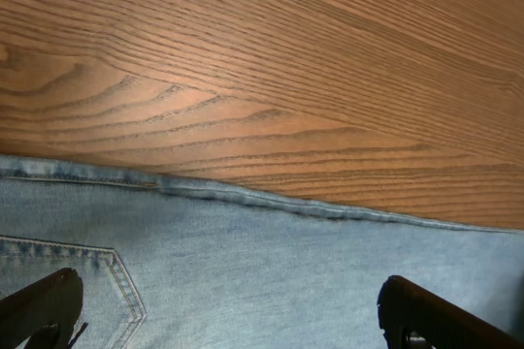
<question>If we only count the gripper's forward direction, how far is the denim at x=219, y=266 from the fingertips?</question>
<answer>5.2 in along the approach axis.</answer>
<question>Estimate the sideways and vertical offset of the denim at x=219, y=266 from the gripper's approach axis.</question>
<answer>Move the gripper 0.4 in left and 4.4 in down.</answer>
